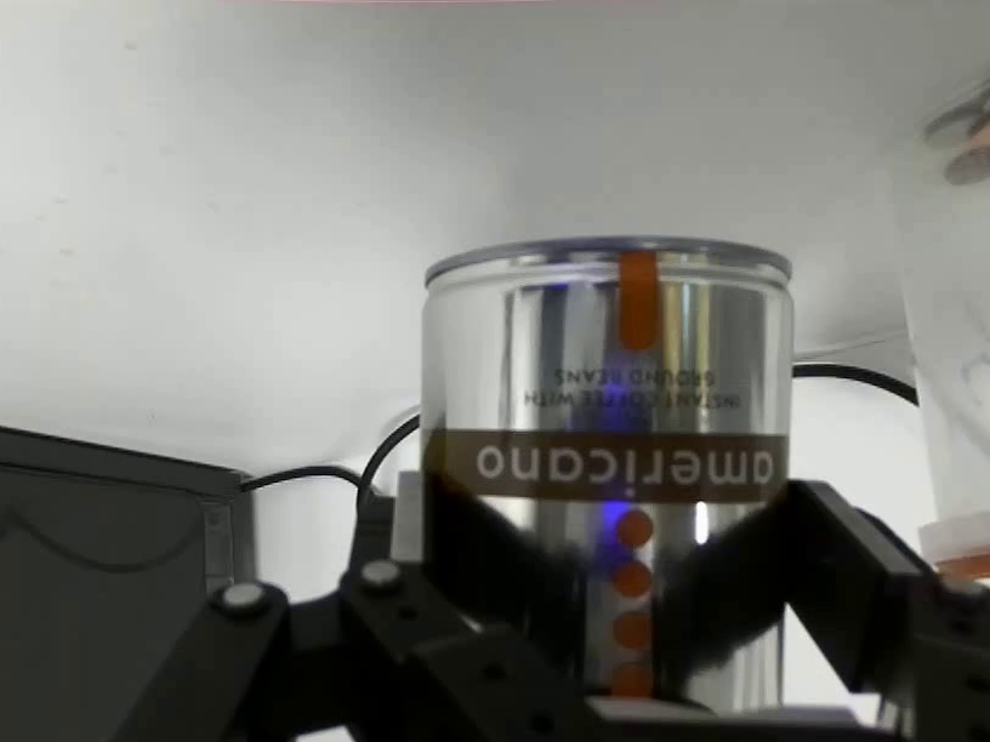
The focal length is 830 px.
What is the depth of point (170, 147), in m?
0.23
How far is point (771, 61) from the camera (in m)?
0.22
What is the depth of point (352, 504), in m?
0.61
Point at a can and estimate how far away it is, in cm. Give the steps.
Pixel: (608, 341)
Edge pixels: (422, 465), (786, 477)
Span in the image = sqrt((786 - 422)^2 + (477 - 465)^2) = 364 px
True span: about 6.7 cm
Depth = focal length * true span / span in the image = 830 * 6.7 / 364 = 15.3 cm
